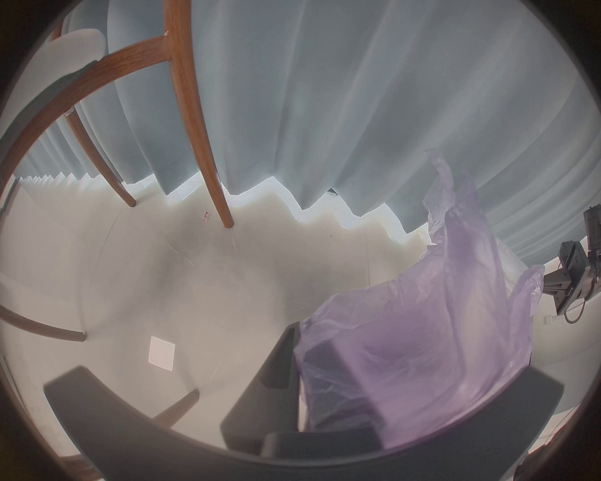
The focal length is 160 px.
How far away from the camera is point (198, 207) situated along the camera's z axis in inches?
16.17

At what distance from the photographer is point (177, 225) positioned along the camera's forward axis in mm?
378

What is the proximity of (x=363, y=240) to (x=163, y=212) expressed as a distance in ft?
1.995

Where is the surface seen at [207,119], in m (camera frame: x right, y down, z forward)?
(-0.160, -0.209, 0.215)

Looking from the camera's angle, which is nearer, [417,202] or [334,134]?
[334,134]

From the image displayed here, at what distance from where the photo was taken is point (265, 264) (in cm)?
39.2

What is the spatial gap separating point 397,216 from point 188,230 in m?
0.640

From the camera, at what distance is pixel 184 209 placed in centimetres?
39.9

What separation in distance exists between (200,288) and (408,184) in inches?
24.58

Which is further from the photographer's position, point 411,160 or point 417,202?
point 417,202

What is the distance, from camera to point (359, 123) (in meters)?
0.252

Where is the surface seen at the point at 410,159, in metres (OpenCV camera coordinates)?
(0.213, -0.158, 0.258)

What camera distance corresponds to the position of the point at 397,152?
0.269 meters

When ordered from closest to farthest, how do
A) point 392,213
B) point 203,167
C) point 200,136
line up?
point 200,136, point 203,167, point 392,213

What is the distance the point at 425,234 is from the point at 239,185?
2.360 ft

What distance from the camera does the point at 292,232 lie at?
44.4 cm

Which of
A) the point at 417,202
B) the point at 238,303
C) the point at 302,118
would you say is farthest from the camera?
the point at 417,202

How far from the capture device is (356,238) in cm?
48.3

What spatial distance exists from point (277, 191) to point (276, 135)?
0.176 metres

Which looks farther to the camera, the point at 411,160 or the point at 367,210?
the point at 367,210

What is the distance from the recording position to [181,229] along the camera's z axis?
0.377 m

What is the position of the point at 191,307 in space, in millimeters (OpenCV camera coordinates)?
(-248, 153, 310)

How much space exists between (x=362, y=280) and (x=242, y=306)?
0.324 m
